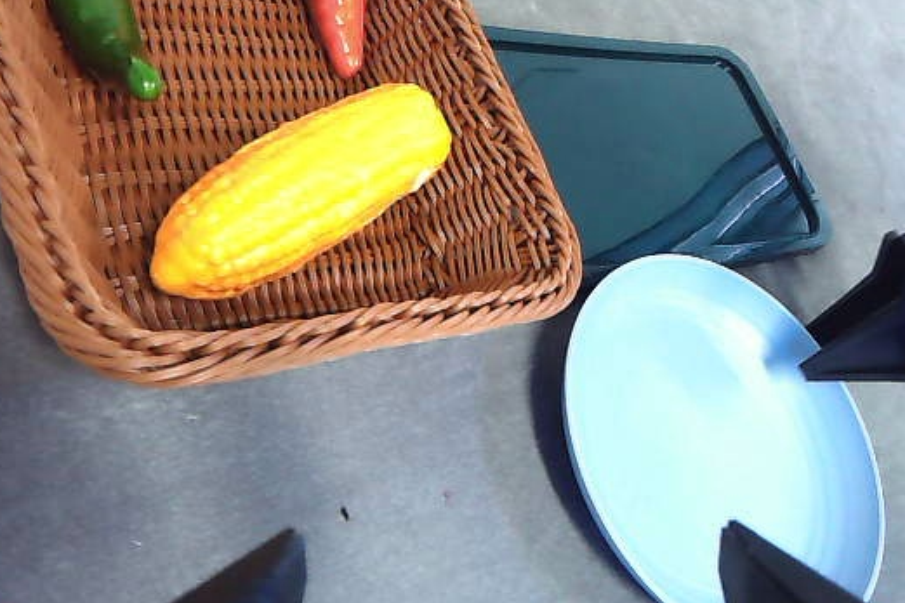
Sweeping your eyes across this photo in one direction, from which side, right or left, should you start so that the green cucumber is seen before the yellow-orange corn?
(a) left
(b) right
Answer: a
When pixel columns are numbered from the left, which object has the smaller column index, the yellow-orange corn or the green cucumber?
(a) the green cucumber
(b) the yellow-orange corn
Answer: a
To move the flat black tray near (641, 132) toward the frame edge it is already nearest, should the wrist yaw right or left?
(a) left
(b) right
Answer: a
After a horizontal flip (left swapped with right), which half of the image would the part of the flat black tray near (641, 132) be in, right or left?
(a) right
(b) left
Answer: b
